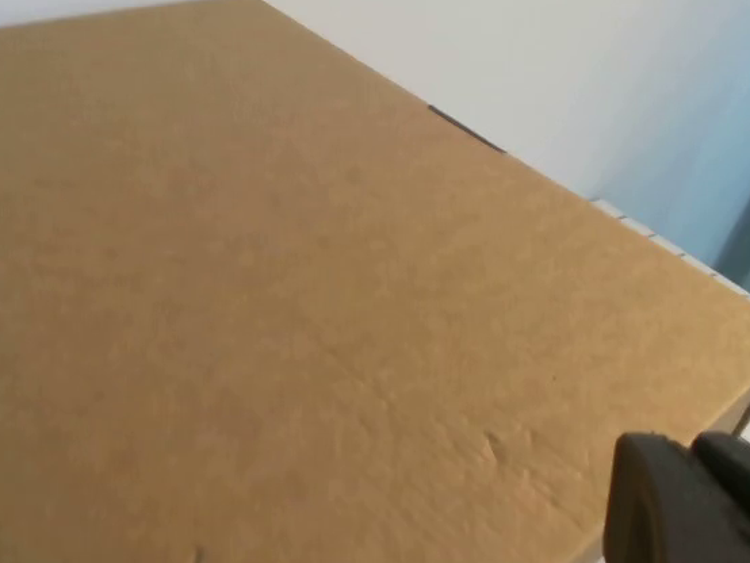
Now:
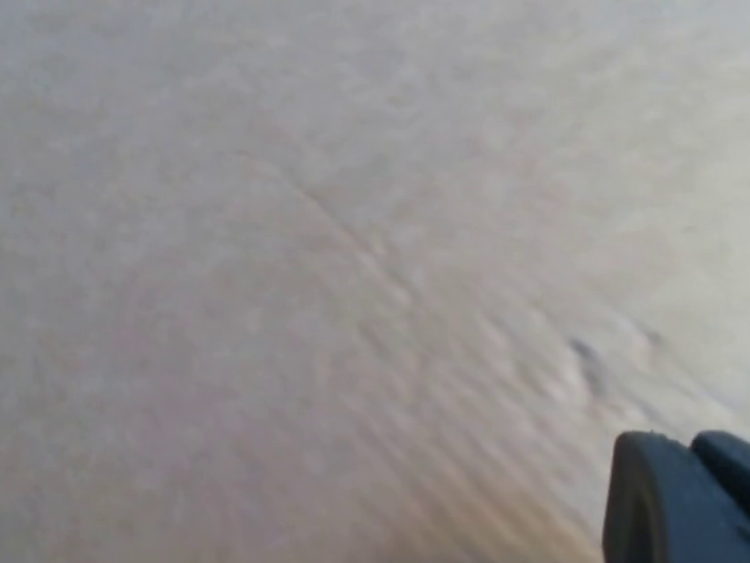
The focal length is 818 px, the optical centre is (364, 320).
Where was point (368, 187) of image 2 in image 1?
[362, 348]
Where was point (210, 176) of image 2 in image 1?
[269, 338]
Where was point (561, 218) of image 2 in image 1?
[477, 369]
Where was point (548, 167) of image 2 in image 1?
[469, 342]
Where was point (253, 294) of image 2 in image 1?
[296, 400]
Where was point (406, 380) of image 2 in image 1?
[388, 448]
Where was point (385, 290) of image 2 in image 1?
[374, 401]
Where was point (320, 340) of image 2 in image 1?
[336, 426]
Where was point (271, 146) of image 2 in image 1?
[304, 324]
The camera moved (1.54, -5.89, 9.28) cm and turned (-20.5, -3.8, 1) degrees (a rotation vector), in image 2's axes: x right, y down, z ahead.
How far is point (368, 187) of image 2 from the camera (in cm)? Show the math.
In image 1: (362, 348)
Lens distortion: small
Corrected for the turn = (362, 348) rotated by (20.5, 3.8, -1) degrees = (416, 45)
Parallax in y = 45 - 187 = -142 px
Pixels from centre = 45 - 320 = -275 px
Depth = (focal length · move down - pixels from centre · move ahead) / parallax = (818 · (-5.89) - (-275) · 9.28) / (-142) = (-4818.02 - (-2552)) / (-142) = -2266.02 / (-142) = 16.0 cm
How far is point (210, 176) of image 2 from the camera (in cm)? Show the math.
In image 1: (269, 338)
Lens distortion: small
Corrected for the turn = (269, 338) rotated by (20.5, 3.8, -1) degrees = (318, 37)
Parallax in y = 37 - 176 = -139 px
Pixels from centre = 37 - 320 = -283 px
Depth = (focal length · move down - pixels from centre · move ahead) / parallax = (818 · (-5.89) - (-283) · 9.28) / (-139) = (-4818.02 - (-2626.24)) / (-139) = -2191.78 / (-139) = 15.8 cm
